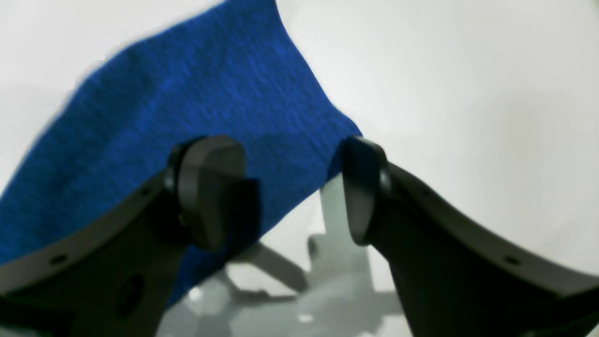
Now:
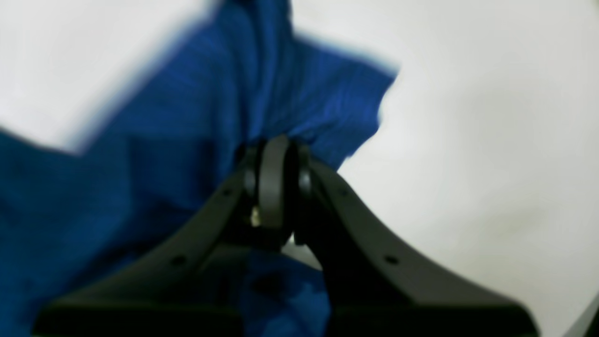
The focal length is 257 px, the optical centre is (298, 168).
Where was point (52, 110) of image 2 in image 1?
out of view
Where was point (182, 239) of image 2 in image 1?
on the gripper
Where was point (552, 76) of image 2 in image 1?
[491, 146]
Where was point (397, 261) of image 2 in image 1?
on the gripper
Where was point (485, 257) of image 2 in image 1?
out of view
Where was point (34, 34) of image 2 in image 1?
out of view
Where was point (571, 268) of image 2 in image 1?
out of view
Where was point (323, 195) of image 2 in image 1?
on the gripper
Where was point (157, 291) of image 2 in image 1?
on the gripper
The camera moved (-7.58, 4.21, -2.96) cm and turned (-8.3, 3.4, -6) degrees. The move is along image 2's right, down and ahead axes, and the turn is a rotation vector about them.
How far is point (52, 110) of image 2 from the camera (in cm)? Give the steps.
Match in image 1: out of view, so can't triangulate
Depth ≈ 10.9 cm
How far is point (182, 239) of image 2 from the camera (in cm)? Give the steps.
Match in image 1: it moves with the camera, so can't triangulate
Depth ≈ 6.6 cm
